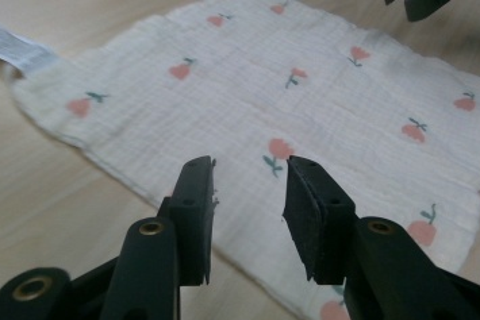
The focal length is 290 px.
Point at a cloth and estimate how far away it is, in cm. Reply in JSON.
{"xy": [248, 83], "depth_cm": 23.3}
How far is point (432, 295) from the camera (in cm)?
4.9
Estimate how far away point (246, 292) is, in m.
0.144
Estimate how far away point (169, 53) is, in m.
0.244
